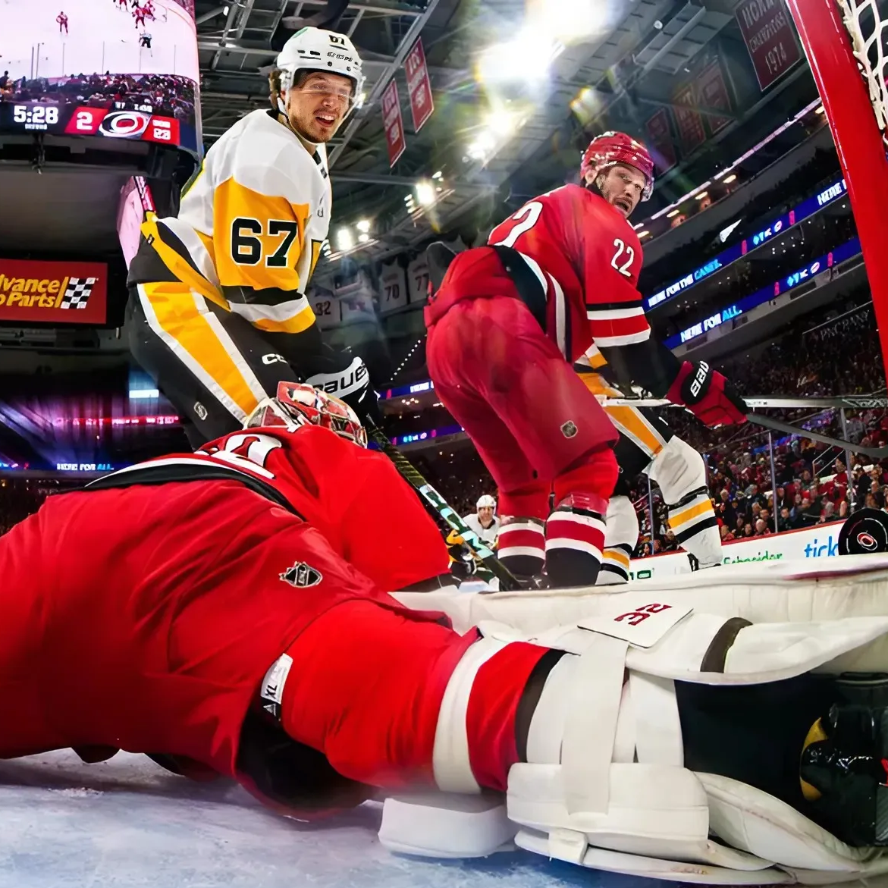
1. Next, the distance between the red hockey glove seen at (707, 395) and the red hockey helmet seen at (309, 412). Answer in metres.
1.65
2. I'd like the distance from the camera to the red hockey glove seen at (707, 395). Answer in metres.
3.54
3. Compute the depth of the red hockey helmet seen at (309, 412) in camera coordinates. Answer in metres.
2.33
